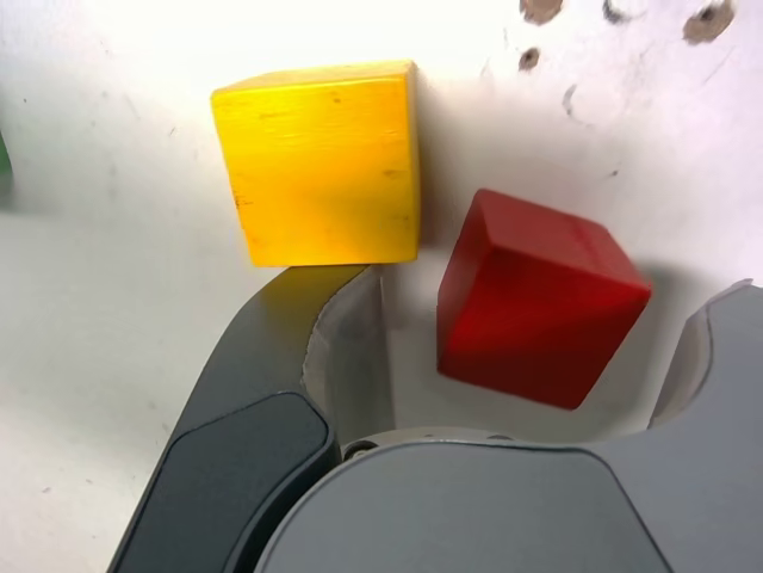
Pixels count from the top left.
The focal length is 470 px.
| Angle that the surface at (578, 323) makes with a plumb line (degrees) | 89 |
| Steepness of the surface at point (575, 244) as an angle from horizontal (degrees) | 89 |
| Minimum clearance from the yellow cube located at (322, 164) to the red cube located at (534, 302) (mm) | 14 |
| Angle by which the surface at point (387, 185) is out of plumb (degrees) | 88 |
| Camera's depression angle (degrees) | 60 |
